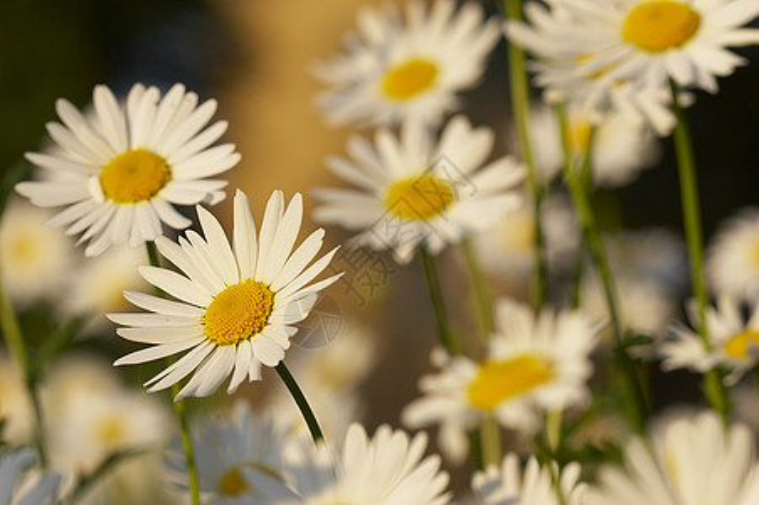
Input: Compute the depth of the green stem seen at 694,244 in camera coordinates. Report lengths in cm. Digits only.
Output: 30.0
